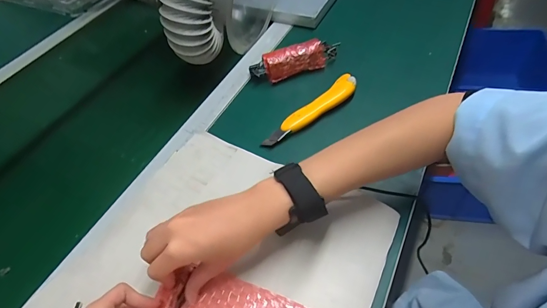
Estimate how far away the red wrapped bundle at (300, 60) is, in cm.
56.3
